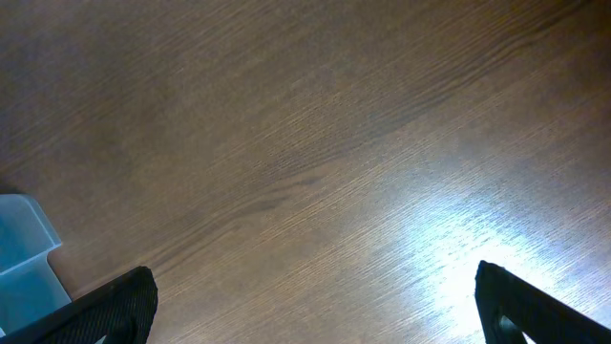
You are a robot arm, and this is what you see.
**If I'm looking through this camera, how far away is the surface at (x=282, y=221)? A rough figure will do.**
The range from the camera to the surface at (x=282, y=221) is 13 inches.

**Which of the two, the surface at (x=527, y=295) or the surface at (x=563, y=110), is further from the camera?**
Of the pair the surface at (x=527, y=295) and the surface at (x=563, y=110), the one farther out is the surface at (x=563, y=110).

**Find the distance between the surface at (x=489, y=90) and the camera. A rough figure will do.**
The surface at (x=489, y=90) sits 13 inches from the camera.

**In this picture, how far from the camera is the surface at (x=133, y=22)? A rough figure will do.**
From where the picture was taken, the surface at (x=133, y=22) is about 12 inches away.

**Not the pixel distance, the real one: how far is the surface at (x=133, y=22) from the surface at (x=527, y=295)? A rough figure will do.**
The real-world distance between the surface at (x=133, y=22) and the surface at (x=527, y=295) is approximately 15 inches.

**How far does the surface at (x=57, y=223) lie from the point of view of this shot? A rough figure will do.**
In camera coordinates, the surface at (x=57, y=223) has a depth of 13 inches.

**Tell me the distance from the camera to the surface at (x=70, y=103). A rough figure will do.**
From where the picture was taken, the surface at (x=70, y=103) is about 13 inches away.

